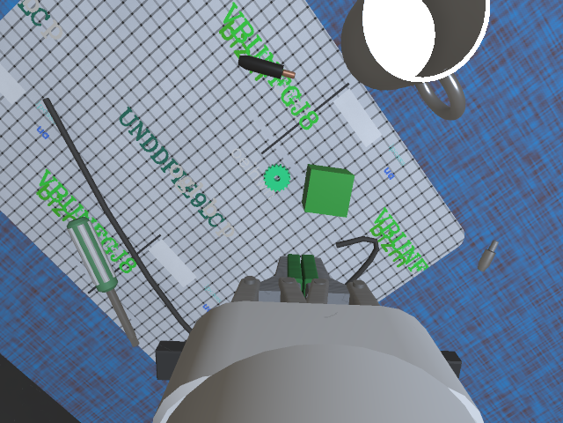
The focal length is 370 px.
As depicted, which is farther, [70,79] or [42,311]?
[42,311]

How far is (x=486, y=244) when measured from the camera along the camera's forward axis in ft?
1.173

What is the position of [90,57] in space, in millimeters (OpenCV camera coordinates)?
(-161, -129, 309)

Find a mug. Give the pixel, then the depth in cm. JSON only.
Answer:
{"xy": [414, 46], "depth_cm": 30.8}

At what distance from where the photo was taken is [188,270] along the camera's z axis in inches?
14.12

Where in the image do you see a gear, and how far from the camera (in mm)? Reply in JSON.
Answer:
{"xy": [274, 181], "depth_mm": 327}

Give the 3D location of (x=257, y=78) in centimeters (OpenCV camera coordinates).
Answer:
(-2.1, -11.4, 31.6)

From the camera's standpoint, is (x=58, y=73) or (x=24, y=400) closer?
(x=58, y=73)

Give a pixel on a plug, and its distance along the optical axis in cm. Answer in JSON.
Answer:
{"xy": [264, 67], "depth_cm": 30.3}

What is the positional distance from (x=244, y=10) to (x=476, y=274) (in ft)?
1.068

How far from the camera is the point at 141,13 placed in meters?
0.302

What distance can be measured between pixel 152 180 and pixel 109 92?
82 millimetres

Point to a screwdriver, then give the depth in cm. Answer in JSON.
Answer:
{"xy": [99, 268], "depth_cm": 33.6}

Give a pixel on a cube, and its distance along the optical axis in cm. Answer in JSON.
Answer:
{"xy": [327, 190], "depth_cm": 30.4}

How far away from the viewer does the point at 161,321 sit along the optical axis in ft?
1.221

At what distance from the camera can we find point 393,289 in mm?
367

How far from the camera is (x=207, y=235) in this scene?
13.79 inches

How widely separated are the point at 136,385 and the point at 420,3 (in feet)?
1.485

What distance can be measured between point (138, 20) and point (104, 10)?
2.8 cm

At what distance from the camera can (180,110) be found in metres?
0.321

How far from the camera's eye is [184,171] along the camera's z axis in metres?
0.335
